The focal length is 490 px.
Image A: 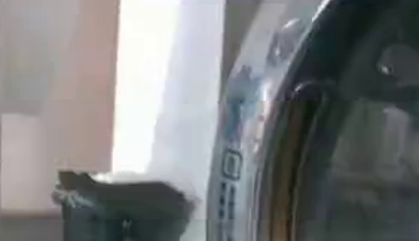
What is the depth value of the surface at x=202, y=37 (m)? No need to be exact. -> Close to 1.7 m.
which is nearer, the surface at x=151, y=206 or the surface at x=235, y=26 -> The surface at x=235, y=26 is nearer.
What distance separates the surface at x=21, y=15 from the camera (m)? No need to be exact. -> It's roughly 1.4 m from the lens.
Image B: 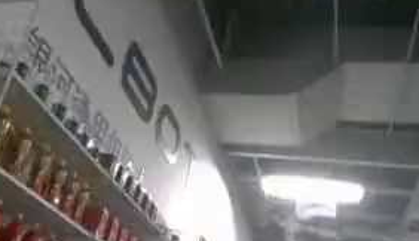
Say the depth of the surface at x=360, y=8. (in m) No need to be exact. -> The surface at x=360, y=8 sits about 4.7 m away.
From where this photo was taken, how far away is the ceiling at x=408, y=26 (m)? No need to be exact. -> I'd estimate 4.8 m.
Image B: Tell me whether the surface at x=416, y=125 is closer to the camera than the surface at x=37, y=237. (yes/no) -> no
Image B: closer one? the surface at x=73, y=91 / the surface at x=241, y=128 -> That would be the surface at x=73, y=91.
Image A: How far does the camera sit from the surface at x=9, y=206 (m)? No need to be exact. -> Close to 3.0 m.
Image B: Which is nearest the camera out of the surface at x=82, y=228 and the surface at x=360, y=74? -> Pretty sure it's the surface at x=82, y=228.
